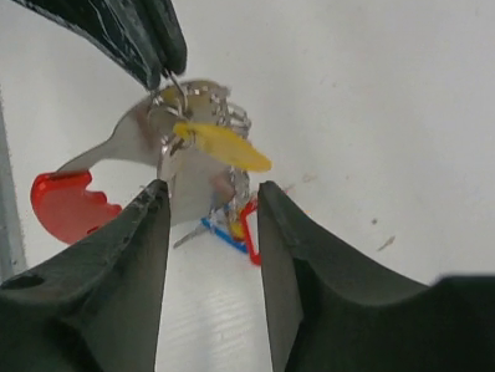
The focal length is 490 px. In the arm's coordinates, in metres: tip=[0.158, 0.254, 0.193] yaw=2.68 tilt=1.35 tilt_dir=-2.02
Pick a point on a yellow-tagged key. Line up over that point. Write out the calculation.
Yellow-tagged key: at (214, 139)
Spot straight below the gripper: (233, 290)
Error right in the picture ≈ 0.000 m
Error up in the picture ≈ 0.021 m
Picture right, in the arm's axes = (cos(yaw), sin(yaw)) = (cos(2.68), sin(2.68)) = (-0.895, 0.445)
Picture up, in the arm's axes = (-sin(yaw), cos(yaw)) = (-0.445, -0.895)
Move = error right * picture right + error up * picture up = 0.000 * (-0.895, 0.445) + 0.021 * (-0.445, -0.895) = (-0.009, -0.019) m
New position = tip + move = (0.158, 0.254) + (-0.009, -0.019) = (0.149, 0.235) m
Distance to move = sqrt((-0.009)^2 + (-0.019)^2) = 0.021 m
Lined up already (within 0.02 m)? 0.021 >= 0.02, so no
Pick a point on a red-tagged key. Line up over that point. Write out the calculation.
Red-tagged key: at (71, 212)
Spot straight below the gripper: (233, 290)
Error right in the picture ≈ -0.055 m
Error up in the picture ≈ 0.003 m
Picture right, in the arm's axes = (cos(yaw), sin(yaw)) = (cos(2.68), sin(2.68)) = (-0.895, 0.445)
Picture up, in the arm's axes = (-sin(yaw), cos(yaw)) = (-0.445, -0.895)
Move = error right * picture right + error up * picture up = -0.055 * (-0.895, 0.445) + 0.003 * (-0.445, -0.895) = (0.048, -0.027) m
New position = tip + move = (0.158, 0.254) + (0.048, -0.027) = (0.206, 0.227) m
Distance to move = sqrt(0.048^2 + (-0.027)^2) = 0.055 m
Lined up already (within 0.02 m)? 0.055 >= 0.02, so no
